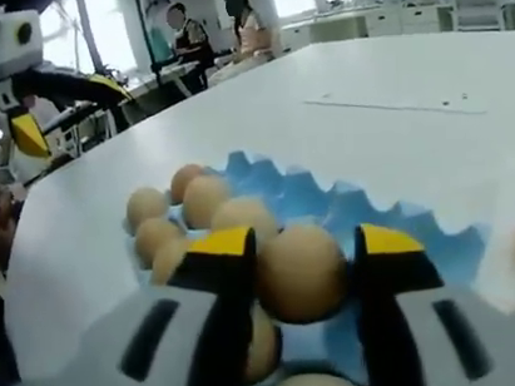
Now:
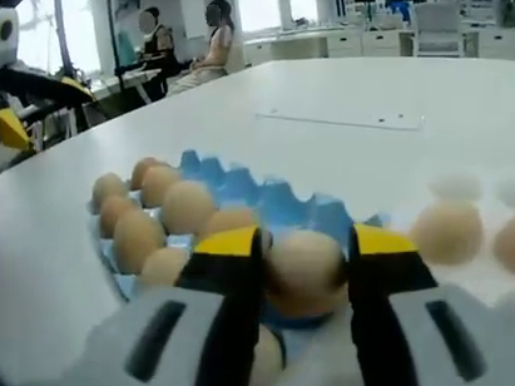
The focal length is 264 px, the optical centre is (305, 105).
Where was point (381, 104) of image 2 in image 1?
[440, 85]
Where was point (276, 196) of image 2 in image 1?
[348, 206]
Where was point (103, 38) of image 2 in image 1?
[135, 36]
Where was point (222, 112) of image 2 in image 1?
[267, 102]
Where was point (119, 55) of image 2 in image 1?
[154, 51]
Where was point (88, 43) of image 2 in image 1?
[121, 42]
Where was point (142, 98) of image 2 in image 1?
[181, 92]
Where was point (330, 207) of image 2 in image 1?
[416, 219]
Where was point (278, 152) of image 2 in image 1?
[337, 146]
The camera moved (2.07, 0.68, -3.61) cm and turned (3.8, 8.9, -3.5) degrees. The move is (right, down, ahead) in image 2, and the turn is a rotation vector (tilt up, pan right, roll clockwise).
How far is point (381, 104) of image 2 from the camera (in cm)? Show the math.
Match in image 1: (440, 85)
Lens distortion: too large to triangulate
Depth by eye ≈ 43.0 cm
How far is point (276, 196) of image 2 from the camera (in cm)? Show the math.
Match in image 1: (348, 206)
Lens distortion: too large to triangulate
Depth by eye ≈ 18.9 cm
